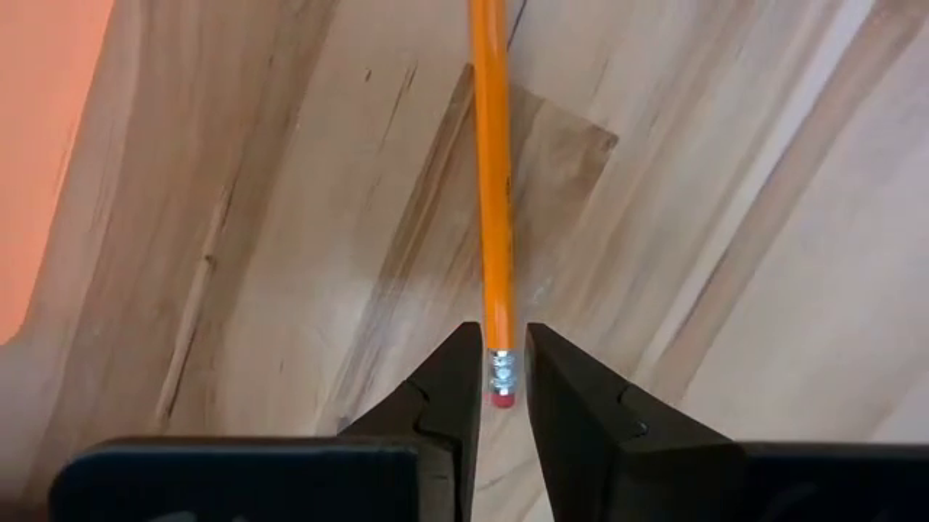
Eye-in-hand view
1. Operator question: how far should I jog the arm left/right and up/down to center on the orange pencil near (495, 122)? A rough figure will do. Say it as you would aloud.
zero inches to the left, two inches up
